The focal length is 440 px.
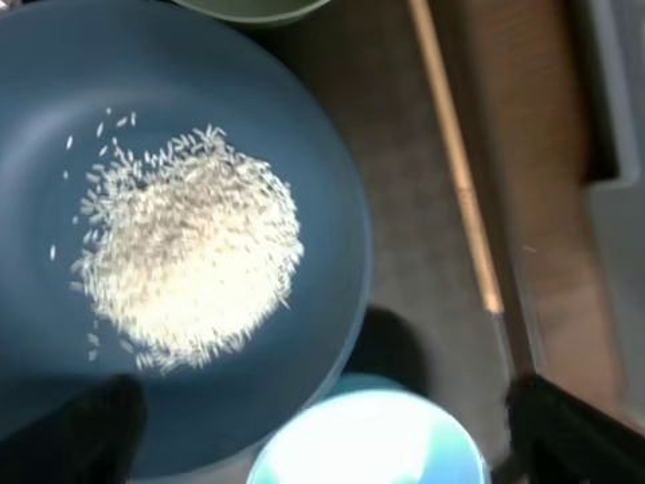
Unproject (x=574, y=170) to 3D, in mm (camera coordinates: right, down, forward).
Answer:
(145, -41, 249)

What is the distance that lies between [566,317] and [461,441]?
10.6 cm

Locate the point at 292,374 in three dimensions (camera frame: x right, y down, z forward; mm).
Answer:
(-15, 65, 215)

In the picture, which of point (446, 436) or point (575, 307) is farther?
point (575, 307)

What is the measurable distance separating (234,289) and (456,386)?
0.143m

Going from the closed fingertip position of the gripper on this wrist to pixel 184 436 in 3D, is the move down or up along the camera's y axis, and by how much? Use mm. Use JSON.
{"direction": "down", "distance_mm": 58}

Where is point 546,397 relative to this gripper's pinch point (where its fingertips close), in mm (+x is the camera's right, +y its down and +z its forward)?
(44, -4, -12)

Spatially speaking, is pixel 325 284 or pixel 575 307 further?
pixel 575 307

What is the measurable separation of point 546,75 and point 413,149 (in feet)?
0.281

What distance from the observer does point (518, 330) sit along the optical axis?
0.846 feet

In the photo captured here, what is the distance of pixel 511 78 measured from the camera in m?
0.235

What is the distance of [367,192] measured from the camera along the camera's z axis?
234 millimetres

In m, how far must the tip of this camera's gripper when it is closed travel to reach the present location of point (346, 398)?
0.116

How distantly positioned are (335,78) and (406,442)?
202 millimetres

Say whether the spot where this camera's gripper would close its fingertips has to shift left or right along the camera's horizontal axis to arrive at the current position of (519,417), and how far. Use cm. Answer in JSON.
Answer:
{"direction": "right", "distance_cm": 4.3}

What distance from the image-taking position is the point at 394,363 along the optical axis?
0.823ft

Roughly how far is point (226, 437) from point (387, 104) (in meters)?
0.184

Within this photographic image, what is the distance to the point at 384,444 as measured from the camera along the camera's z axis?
0.808 ft

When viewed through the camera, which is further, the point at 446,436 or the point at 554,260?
the point at 554,260

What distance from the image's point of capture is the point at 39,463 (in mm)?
63

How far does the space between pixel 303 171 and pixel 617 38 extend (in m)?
0.160

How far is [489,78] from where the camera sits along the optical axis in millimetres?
234

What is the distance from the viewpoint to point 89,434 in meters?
0.075

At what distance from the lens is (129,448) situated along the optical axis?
0.090 metres

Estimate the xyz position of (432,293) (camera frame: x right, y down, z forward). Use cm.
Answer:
(6.2, 2.9, 24.8)

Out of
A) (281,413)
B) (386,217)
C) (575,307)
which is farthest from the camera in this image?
(575,307)

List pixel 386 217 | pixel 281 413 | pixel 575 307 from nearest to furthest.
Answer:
pixel 281 413 < pixel 386 217 < pixel 575 307
